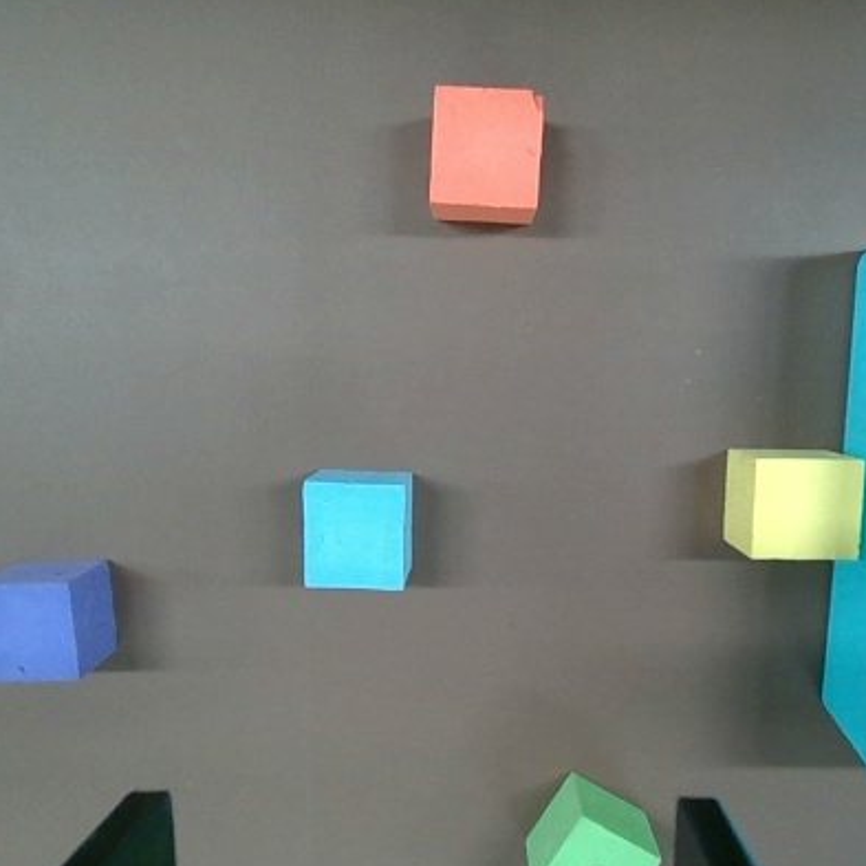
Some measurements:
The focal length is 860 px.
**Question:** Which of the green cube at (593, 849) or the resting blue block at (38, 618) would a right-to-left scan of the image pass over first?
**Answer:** The green cube.

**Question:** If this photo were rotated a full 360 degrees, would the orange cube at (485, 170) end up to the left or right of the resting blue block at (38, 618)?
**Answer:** Right.

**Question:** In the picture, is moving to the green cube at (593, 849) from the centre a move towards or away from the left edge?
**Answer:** Away from.

